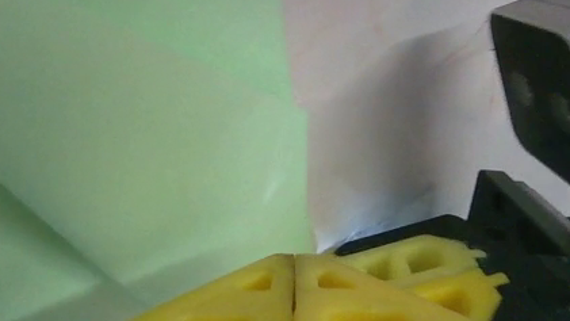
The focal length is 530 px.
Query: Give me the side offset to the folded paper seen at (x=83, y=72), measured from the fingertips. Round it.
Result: Left 0.04 m
